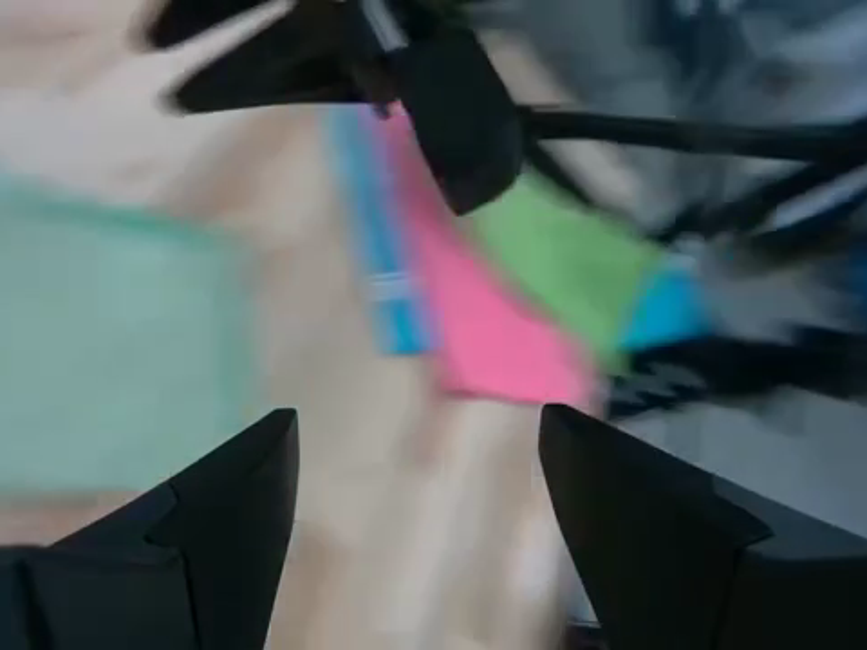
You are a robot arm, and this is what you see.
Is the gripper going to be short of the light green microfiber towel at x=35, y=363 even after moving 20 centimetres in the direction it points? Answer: No
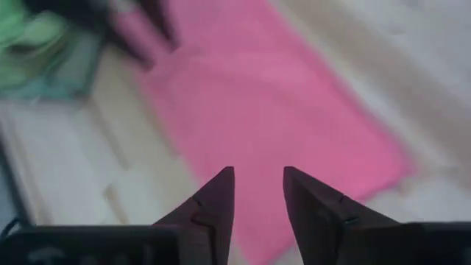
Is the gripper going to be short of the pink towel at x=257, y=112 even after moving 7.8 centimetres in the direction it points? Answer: Yes
